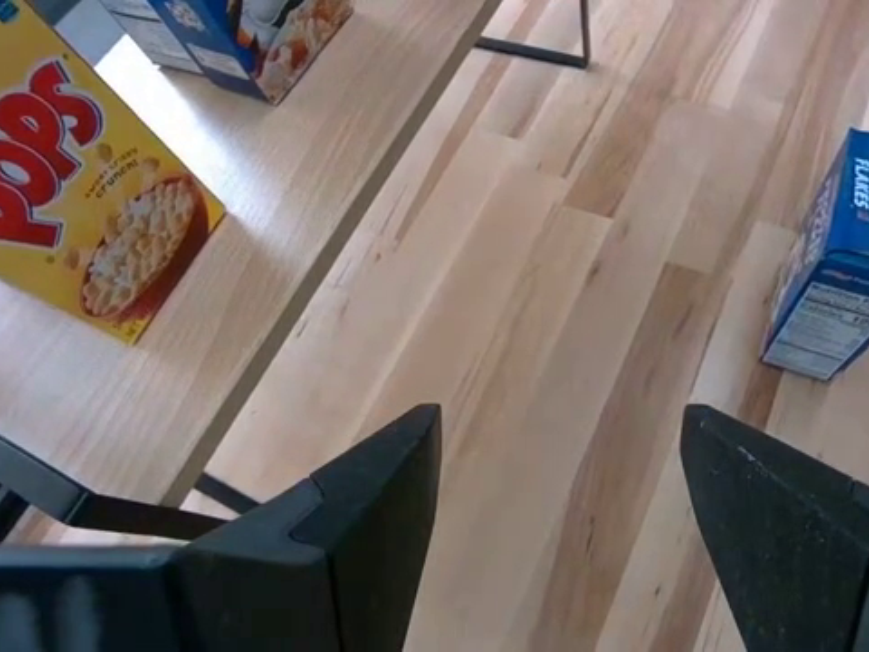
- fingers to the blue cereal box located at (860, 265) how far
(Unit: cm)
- 18.5 centimetres
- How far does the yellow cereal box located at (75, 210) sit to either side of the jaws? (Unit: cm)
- left: 16.3 centimetres
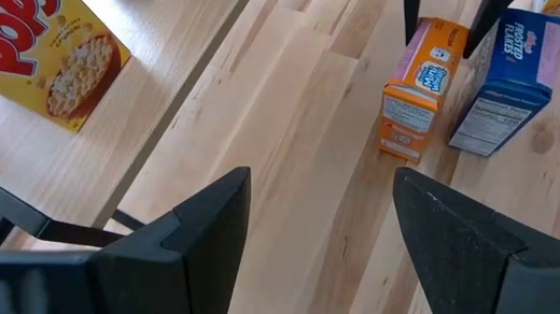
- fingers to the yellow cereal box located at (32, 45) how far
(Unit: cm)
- 19.4 centimetres
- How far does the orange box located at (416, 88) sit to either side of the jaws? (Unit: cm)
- right: 7.2 centimetres
